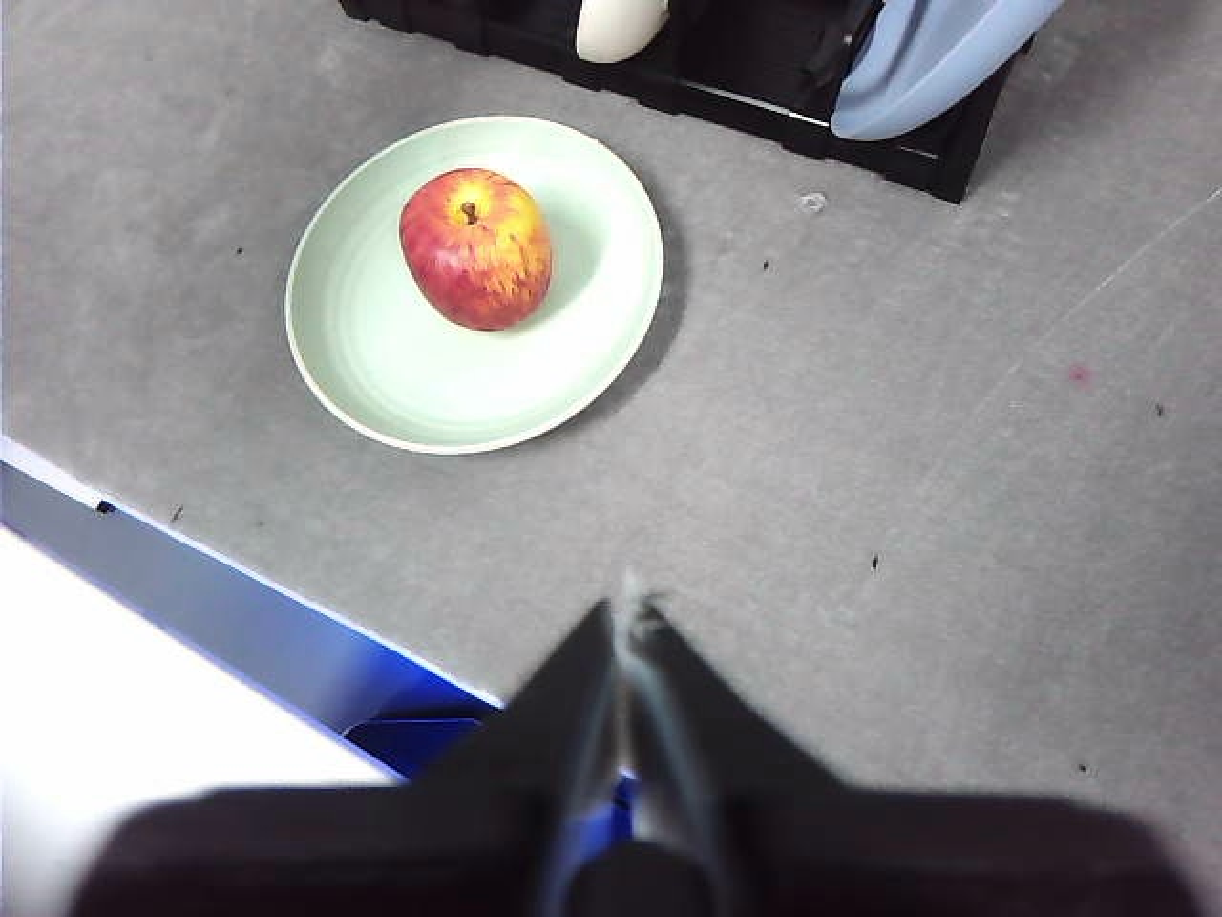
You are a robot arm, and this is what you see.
The apple: how wide? Report lengths in inches. Leave out the unit.
2.6
The plate: how wide? Report lengths in inches. Leave out the unit.
7.8
